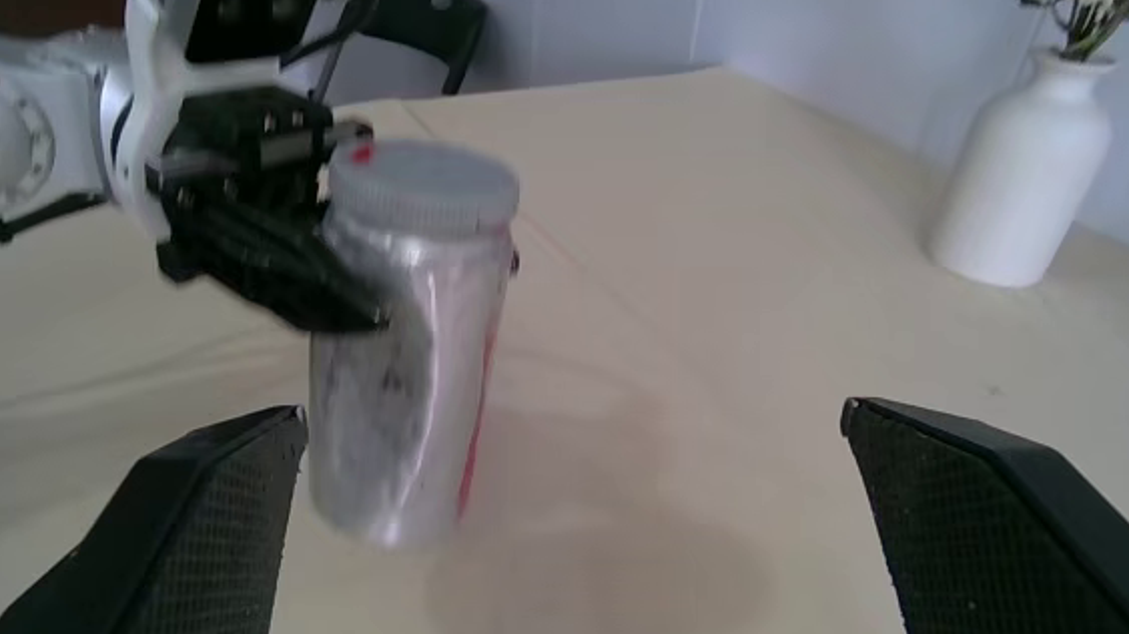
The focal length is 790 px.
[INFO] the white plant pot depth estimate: 17.9 inches
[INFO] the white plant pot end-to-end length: 5.3 inches
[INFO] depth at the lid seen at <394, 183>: 8.1 inches
